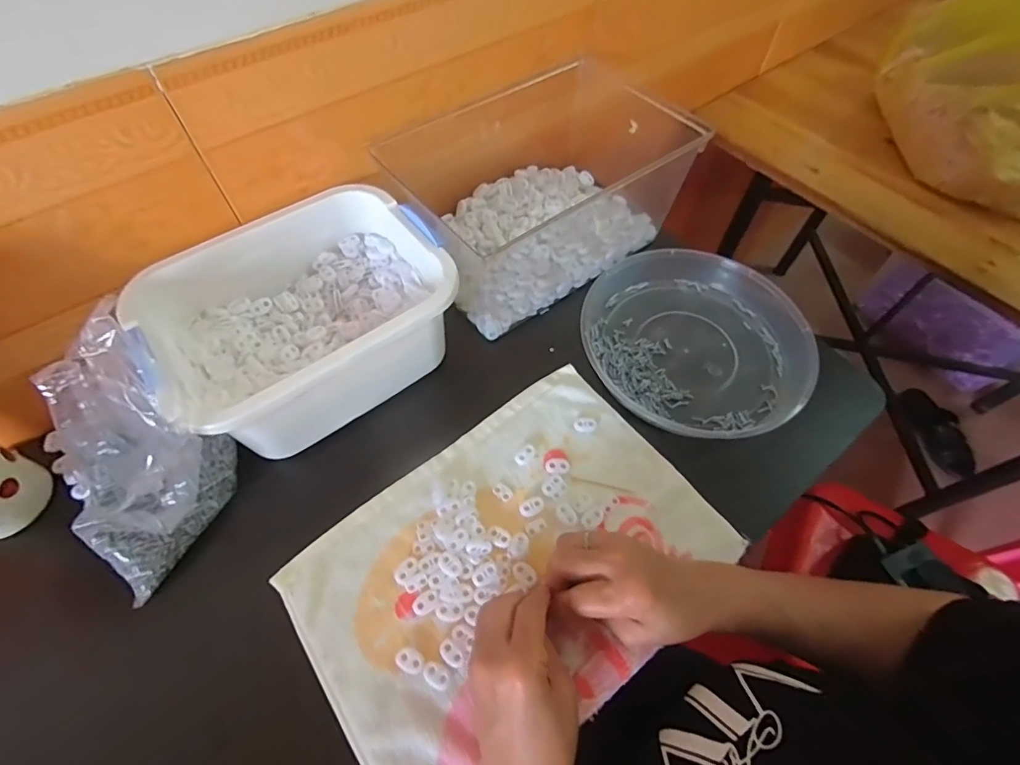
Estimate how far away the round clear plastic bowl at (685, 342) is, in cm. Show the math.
Opposite edges: (582, 339), (817, 341)
Real span ≈ 24.9 cm
Span in the image = √((817 − 582)² + (341 − 339)²) = 235 px
Focal length ≈ 470 px
Depth = focal length × real span / span in the image = 470 × 24.9 / 235 = 49.8 cm
